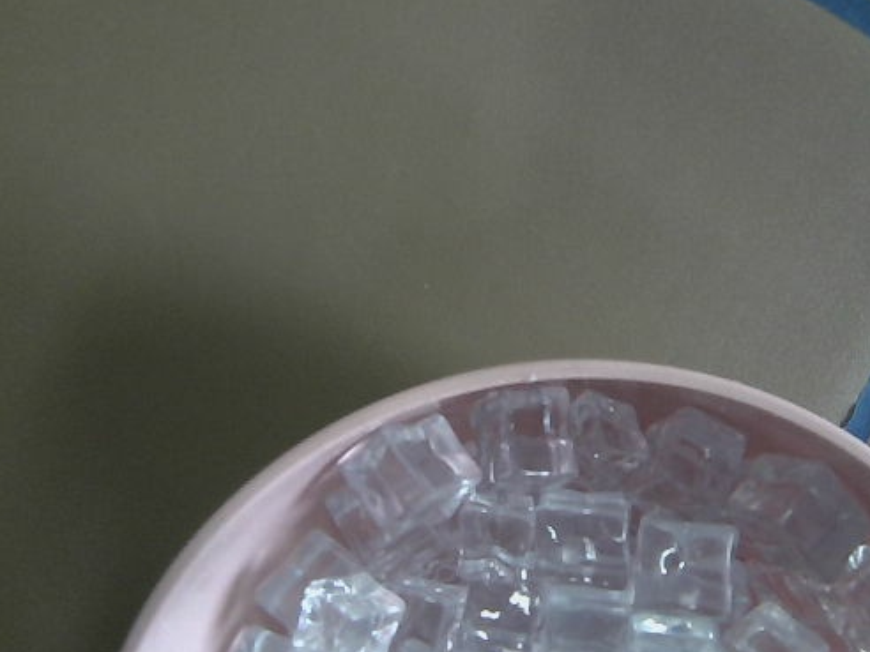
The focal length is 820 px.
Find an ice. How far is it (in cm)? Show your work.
Pixel: (794, 511)
Edge pixels: (732, 494), (869, 535)
Size in pixels = sqrt((869 - 732)^2 + (535 - 494)^2) = 143 px
True size ≈ 3.3 cm
Distance from the camera = focal length * true size / size in pixels = 820 * 3.3 / 143 = 18.9 cm
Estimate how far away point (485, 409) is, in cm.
20.3
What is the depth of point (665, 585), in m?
0.205
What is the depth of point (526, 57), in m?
0.251
